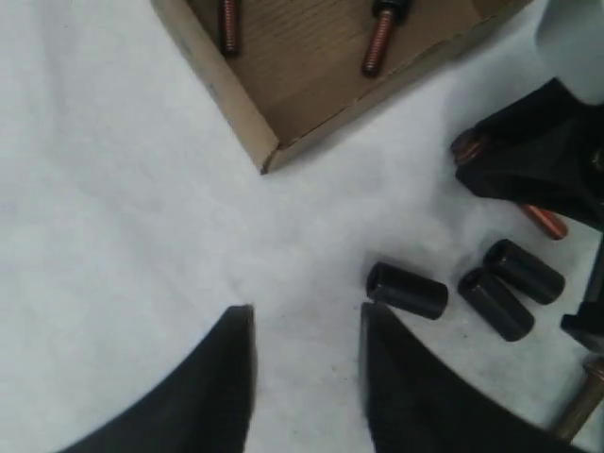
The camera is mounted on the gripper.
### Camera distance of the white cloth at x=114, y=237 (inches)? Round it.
8 inches from the camera.

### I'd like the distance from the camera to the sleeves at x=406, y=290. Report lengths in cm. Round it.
Depth: 21 centimeters.

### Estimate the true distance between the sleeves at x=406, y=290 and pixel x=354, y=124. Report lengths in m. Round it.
Estimated: 0.08 meters.

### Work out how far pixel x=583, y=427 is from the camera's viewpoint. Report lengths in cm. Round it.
24 centimeters or so.

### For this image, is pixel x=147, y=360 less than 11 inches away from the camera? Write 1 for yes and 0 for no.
1

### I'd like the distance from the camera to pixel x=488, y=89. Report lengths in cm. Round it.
Close to 25 centimeters.

